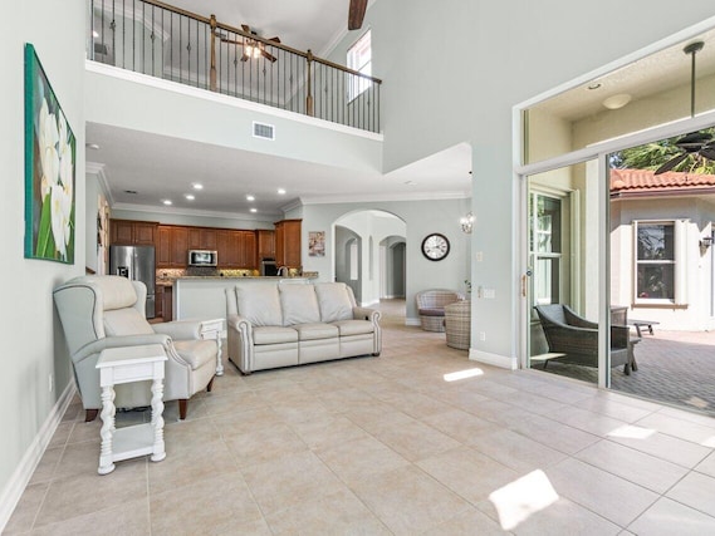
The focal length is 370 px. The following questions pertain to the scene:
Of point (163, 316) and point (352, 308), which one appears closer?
point (352, 308)

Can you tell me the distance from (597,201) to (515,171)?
918mm

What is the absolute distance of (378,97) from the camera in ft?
21.6

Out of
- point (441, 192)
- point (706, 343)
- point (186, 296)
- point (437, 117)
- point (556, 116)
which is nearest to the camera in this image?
point (706, 343)

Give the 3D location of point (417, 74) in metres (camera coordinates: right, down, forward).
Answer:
(0.92, -2.97, 5.63)

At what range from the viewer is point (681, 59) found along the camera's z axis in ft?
9.78

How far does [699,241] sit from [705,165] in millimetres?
662

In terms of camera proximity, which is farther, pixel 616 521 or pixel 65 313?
pixel 65 313

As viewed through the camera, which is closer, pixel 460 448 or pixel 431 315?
pixel 460 448

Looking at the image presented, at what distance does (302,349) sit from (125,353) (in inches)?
90.2

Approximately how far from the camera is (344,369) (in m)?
4.36

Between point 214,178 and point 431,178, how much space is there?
3.92m

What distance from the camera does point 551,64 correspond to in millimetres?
3773

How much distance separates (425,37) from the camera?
5446 millimetres

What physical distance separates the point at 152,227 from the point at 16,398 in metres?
7.96

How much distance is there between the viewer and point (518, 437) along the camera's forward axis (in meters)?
2.56

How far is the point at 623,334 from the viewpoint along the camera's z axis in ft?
11.9

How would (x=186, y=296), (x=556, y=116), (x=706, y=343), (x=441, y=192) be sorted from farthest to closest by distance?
(x=441, y=192) > (x=186, y=296) > (x=556, y=116) > (x=706, y=343)

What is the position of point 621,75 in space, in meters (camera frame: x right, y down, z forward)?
(2.39, -1.74, 3.32)

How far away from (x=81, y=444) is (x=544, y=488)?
2902 mm

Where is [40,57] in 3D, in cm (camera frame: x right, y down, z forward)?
(-208, -139, 240)

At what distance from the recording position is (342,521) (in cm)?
170

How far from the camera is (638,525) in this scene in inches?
65.8
